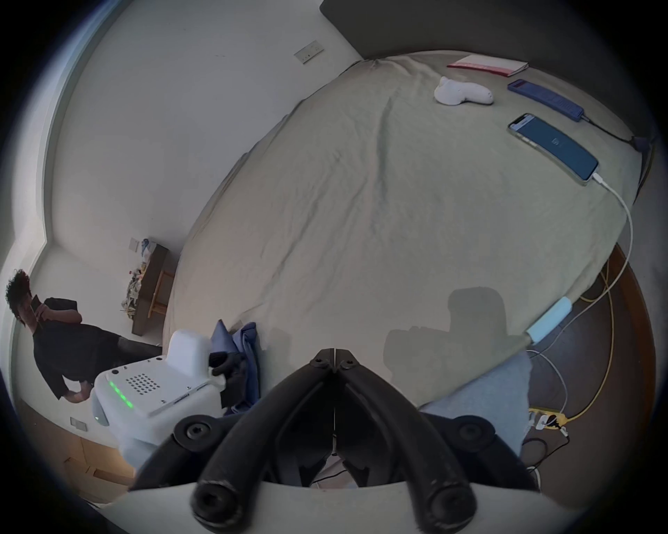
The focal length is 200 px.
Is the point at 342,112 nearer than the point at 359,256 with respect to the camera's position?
No

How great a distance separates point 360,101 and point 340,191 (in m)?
0.398

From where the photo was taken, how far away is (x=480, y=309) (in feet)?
0.463

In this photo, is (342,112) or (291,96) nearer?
(342,112)

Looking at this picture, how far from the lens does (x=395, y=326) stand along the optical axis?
18.5 cm

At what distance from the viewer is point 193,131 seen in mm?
882

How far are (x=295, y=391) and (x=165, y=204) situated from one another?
185.0 cm

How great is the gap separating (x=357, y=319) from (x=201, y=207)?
1679 millimetres

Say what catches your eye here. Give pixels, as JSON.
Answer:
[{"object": "dark blue bar", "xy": [545, 97]}, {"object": "phone", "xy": [553, 151]}, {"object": "notebook", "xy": [488, 65]}, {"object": "shirt", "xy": [246, 347]}, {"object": "wooden table", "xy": [152, 284]}]

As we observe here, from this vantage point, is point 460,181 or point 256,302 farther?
point 256,302

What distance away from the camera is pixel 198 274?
0.697 m

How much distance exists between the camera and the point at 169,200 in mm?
1165

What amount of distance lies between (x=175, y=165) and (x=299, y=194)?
1353mm

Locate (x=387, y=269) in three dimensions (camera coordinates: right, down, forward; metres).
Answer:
(0.059, 0.002, 0.216)

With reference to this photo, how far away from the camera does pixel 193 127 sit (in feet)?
2.832

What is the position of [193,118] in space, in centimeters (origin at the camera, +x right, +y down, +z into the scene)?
(-91.0, -96.9, 81.9)

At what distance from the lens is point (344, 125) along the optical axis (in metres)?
0.434

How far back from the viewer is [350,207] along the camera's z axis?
29.2 centimetres
